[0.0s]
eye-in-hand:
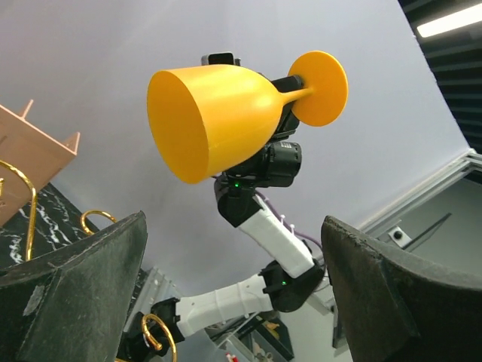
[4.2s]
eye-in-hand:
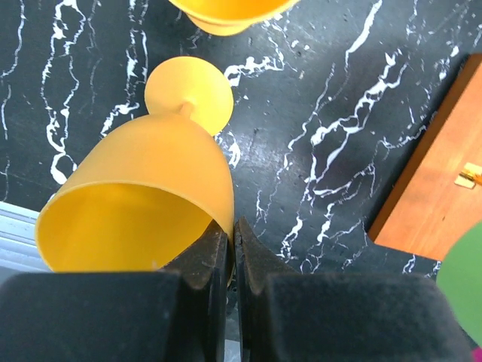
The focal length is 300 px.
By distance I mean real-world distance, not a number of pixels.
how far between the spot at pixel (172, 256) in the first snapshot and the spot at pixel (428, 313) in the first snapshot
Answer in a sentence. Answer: They're about 0.889 m apart.
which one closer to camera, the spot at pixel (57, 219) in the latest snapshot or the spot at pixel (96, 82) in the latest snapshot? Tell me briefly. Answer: the spot at pixel (57, 219) in the latest snapshot
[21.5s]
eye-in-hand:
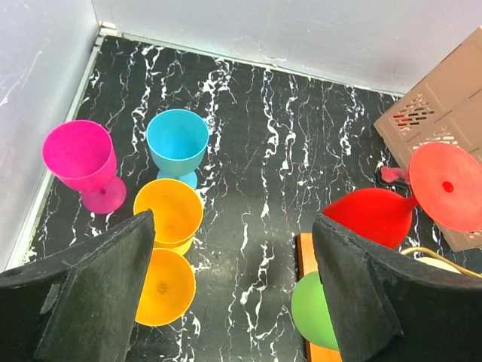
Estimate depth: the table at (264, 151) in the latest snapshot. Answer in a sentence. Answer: The table at (264, 151) in the latest snapshot sits about 0.610 m away.
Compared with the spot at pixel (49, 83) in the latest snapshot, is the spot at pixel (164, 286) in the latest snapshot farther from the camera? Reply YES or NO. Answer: NO
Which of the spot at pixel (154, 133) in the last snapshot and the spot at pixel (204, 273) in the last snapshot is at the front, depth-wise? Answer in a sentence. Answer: That would be the spot at pixel (154, 133) in the last snapshot.
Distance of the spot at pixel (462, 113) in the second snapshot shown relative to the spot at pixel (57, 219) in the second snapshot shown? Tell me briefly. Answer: approx 0.340 m
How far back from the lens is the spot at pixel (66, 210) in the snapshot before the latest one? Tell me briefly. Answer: 0.130 m or so.
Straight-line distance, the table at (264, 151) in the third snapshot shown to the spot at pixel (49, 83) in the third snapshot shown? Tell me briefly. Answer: 0.414 m
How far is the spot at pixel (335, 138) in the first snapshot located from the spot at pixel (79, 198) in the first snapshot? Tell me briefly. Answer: Close to 0.730 m.
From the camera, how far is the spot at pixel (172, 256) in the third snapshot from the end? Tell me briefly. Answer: About 0.898 m from the camera.
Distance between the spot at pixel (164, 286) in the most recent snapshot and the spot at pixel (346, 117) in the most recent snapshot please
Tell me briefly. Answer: Roughly 0.542 m in a straight line.
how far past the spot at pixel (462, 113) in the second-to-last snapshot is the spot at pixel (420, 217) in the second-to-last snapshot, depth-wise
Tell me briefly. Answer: 0.046 m more distance.
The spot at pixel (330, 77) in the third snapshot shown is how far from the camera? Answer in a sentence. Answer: It's roughly 0.725 m from the lens.
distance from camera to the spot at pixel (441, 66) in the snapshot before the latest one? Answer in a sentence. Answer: The spot at pixel (441, 66) in the snapshot before the latest one sits about 0.280 m away.
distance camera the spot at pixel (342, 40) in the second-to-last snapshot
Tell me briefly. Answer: Depth: 0.267 m.
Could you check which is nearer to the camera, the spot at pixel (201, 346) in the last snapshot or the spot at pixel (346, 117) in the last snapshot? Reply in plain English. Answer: Looks like the spot at pixel (201, 346) in the last snapshot.
